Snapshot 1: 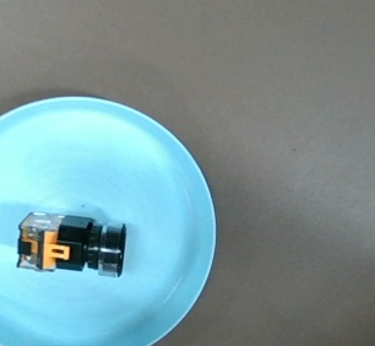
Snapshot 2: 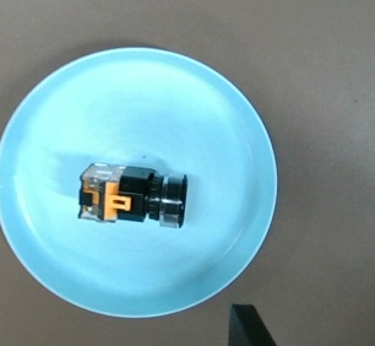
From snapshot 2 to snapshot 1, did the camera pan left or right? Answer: Right
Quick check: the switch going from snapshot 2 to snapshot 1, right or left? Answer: Left
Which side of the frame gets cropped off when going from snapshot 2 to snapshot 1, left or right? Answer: Left
